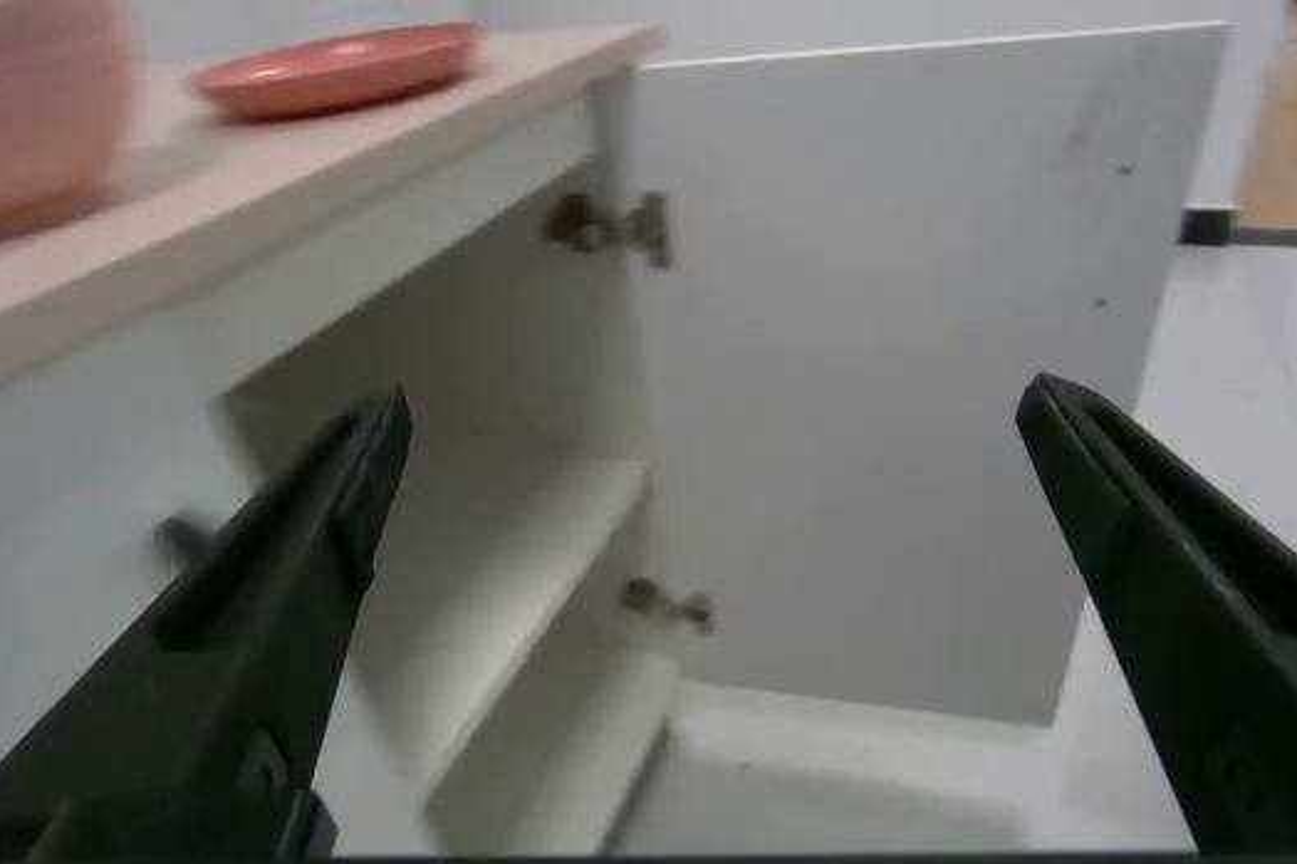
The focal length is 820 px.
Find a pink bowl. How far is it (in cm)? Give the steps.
Pixel: (431, 58)
Opposite edges: (212, 99), (477, 46)
Size in pixels = √((477 − 212)² + (99 − 46)²) = 270 px
Real size ≈ 15.2 cm
Depth = focal length × real size ÷ size in pixels = 820 × 15.2 ÷ 270 = 46.2 cm
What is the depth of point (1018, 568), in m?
0.72
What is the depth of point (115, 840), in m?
0.07
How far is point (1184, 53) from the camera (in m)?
0.49
